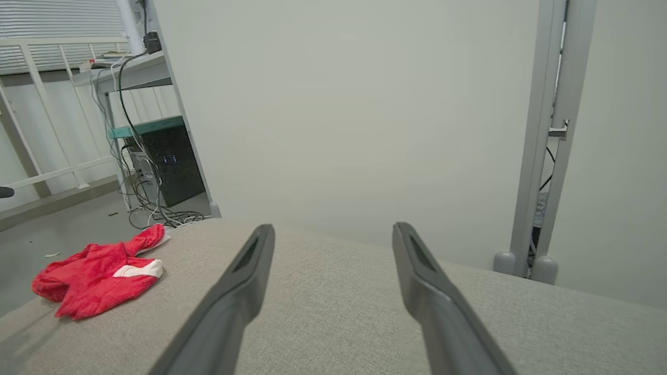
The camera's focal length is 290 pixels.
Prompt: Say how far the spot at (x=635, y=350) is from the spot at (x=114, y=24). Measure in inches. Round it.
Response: 115 in

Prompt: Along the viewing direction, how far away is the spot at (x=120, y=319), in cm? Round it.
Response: 33 cm

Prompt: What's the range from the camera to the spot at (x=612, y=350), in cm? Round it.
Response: 23 cm

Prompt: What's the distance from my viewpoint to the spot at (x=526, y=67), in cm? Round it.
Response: 48 cm

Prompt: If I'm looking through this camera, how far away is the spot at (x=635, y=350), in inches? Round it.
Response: 9 in

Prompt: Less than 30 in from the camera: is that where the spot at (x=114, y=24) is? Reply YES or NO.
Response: NO

